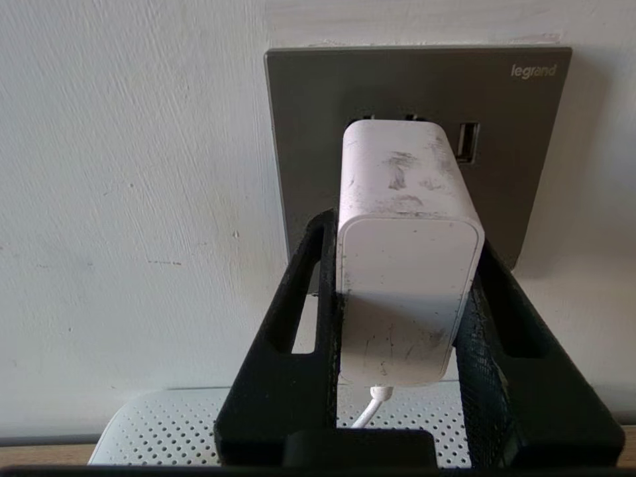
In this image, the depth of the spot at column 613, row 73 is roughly 5.6 in.
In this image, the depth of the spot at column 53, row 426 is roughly 9.5 in.
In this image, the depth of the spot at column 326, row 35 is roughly 5.5 in.
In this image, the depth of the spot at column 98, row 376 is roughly 8.7 in.
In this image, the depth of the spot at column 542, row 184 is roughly 6.4 in.
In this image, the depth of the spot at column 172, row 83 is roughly 5.8 in.
